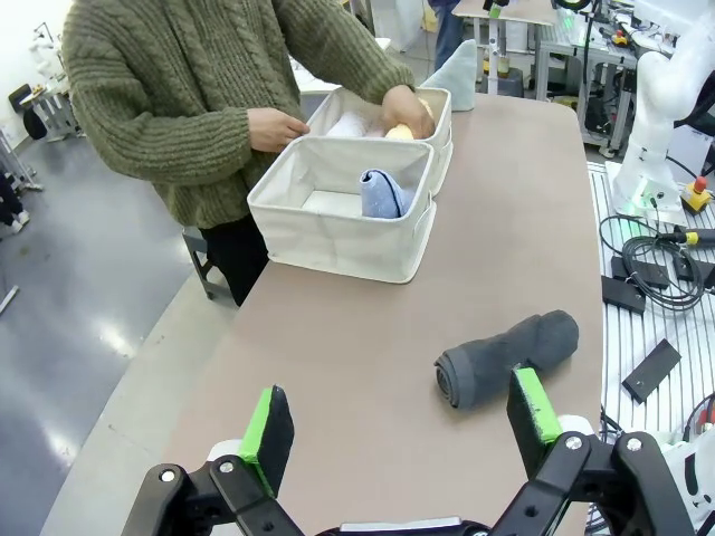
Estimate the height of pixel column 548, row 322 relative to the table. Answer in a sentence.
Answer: Pixel column 548, row 322 is 6.9 cm above the table.
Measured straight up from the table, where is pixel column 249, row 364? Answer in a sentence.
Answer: Pixel column 249, row 364 is 0.0 cm above the table.
